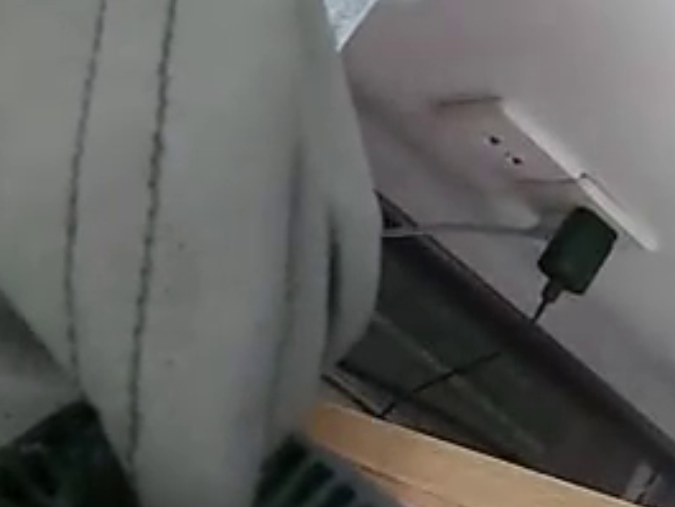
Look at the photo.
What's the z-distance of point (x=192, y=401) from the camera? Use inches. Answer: 4.5 inches.
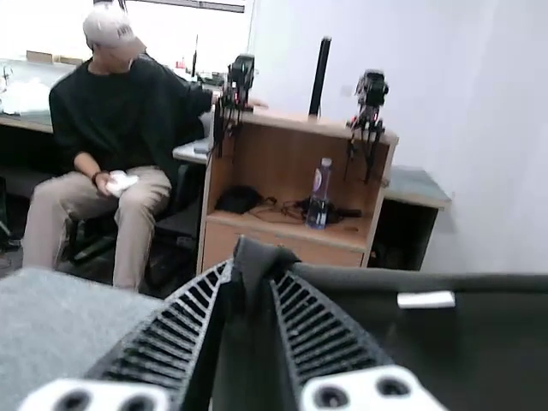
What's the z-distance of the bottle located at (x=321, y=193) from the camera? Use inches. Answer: 47.7 inches.
